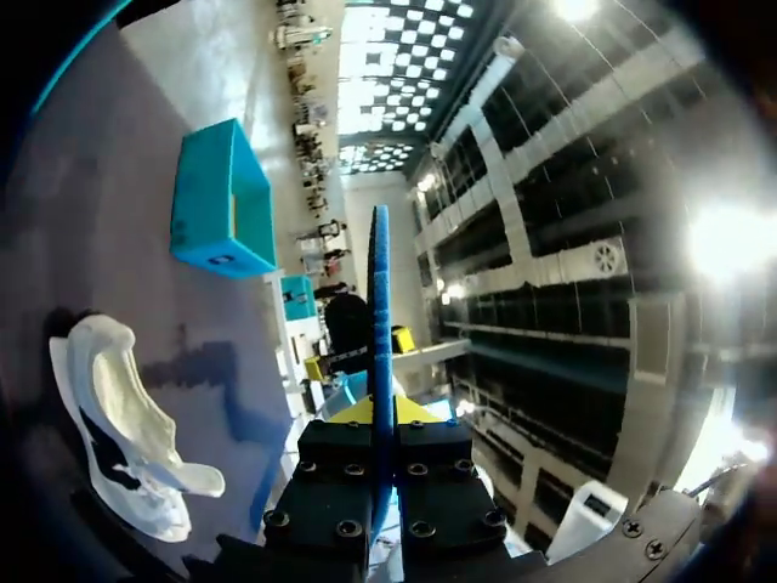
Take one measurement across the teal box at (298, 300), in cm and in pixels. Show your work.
Actual size: about 27.4 cm
Edge pixels: (296, 276), (301, 318)
Size in pixels = sqrt((301 - 296)^2 + (318 - 276)^2) = 42 px
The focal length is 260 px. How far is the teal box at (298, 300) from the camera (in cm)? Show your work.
Distance = focal length * actual size / size in pixels = 260 * 27.4 / 42 = 169.6 cm
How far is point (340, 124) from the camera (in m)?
6.364
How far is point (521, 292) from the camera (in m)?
5.122
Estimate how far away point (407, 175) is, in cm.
808.8
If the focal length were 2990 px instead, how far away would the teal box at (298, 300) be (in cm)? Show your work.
Distance = focal length * actual size / size in pixels = 2990 * 27.4 / 42 = 1950.6 cm
